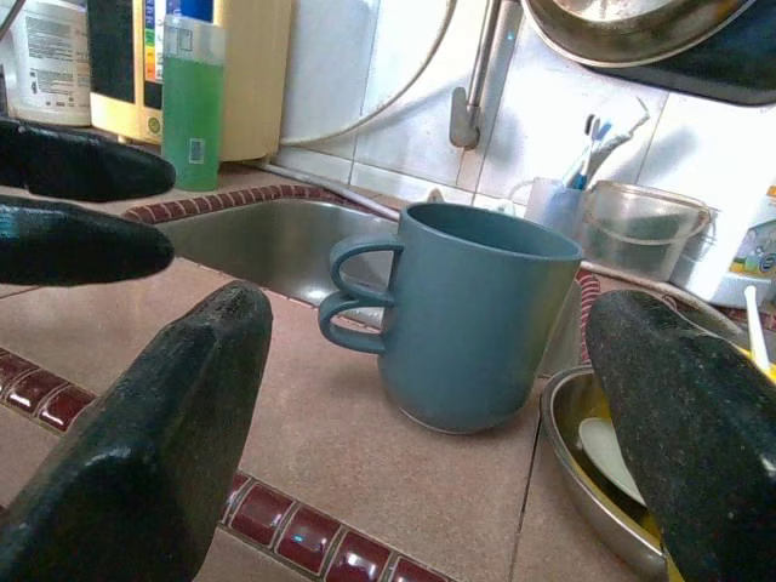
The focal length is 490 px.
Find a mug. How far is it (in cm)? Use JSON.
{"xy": [480, 279], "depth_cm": 19.4}
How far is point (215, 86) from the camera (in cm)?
52.3
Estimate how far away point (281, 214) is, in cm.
65.0
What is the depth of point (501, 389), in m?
0.218
